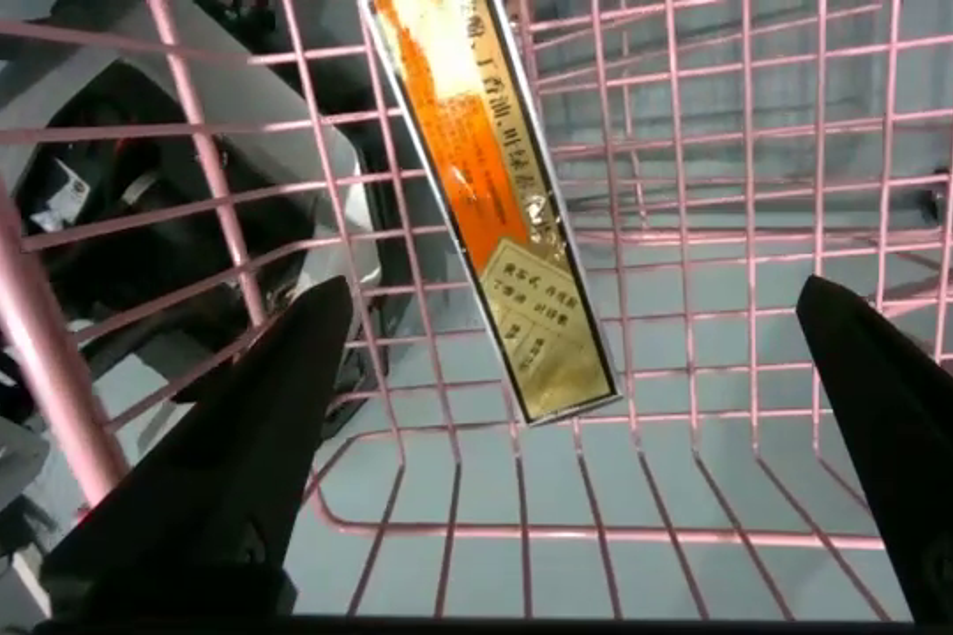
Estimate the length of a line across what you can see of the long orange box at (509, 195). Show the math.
Physical span ≈ 3.2 cm
Opposite edges: (447, 215), (553, 181)
Span in pixels = √((553 − 447)² + (215 − 181)²) = 111 px
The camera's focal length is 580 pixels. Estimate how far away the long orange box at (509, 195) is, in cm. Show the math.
Depth = focal length × physical span / span in pixels = 580 × 3.2 / 111 = 16.7 cm
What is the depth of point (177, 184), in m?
0.667
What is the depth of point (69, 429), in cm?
12.4
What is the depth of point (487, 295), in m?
0.175
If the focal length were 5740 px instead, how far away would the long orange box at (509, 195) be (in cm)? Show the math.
Depth = focal length × physical span / span in pixels = 5740 × 3.2 / 111 = 165.5 cm
